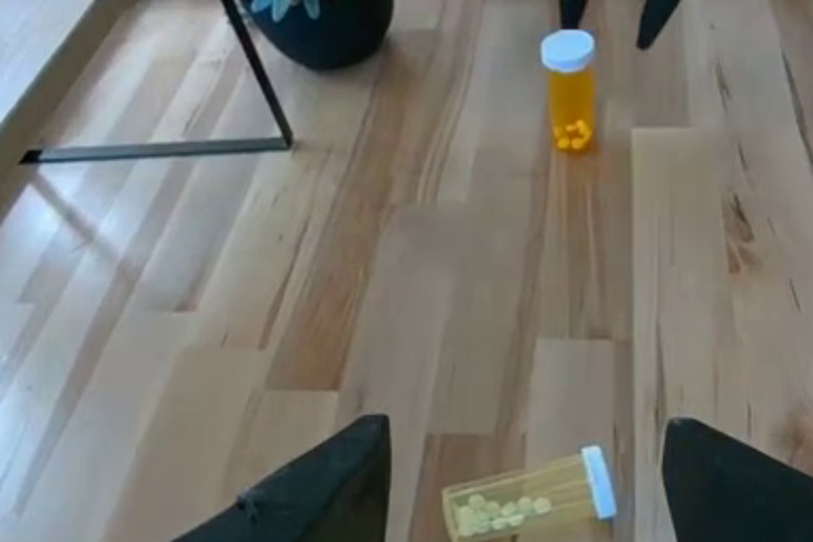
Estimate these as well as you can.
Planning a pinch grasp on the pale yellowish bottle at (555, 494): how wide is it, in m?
Roughly 0.024 metres.

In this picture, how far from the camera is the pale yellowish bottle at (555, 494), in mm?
I'd estimate 276 millimetres.

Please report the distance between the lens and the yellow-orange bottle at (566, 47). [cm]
The yellow-orange bottle at (566, 47) sits about 34.3 centimetres away.

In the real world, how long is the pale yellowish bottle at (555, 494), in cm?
Roughly 6.9 centimetres at its longest.

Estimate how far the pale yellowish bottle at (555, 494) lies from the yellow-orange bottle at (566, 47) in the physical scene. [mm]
They're about 219 millimetres apart.

